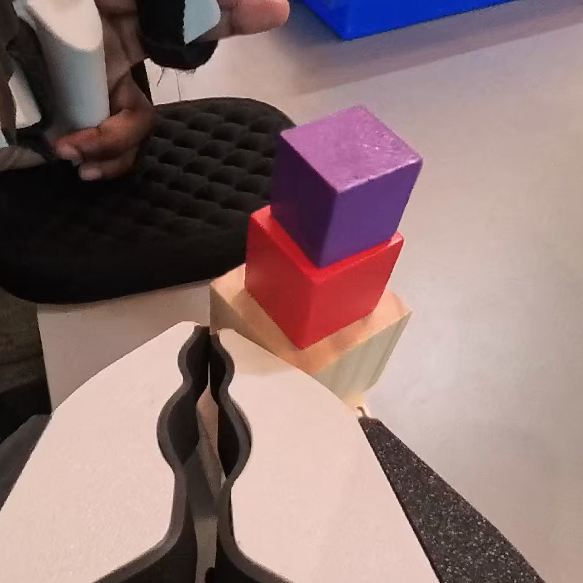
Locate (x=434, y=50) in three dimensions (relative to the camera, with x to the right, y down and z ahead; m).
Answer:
(0.094, -0.163, 0.417)

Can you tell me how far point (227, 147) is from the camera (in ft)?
0.97

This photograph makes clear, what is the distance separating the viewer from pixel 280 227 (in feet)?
0.39

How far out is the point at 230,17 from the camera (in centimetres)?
23.8

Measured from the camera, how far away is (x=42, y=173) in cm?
26.7

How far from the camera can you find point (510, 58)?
1.371 feet

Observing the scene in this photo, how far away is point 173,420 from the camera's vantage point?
91mm

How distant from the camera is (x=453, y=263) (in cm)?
28.3

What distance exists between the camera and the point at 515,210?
0.31 metres

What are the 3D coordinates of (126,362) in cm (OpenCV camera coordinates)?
(-3.5, 1.5, 10.4)

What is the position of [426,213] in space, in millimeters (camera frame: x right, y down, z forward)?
(69, -38, 305)

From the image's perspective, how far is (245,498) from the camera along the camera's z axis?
7.5cm
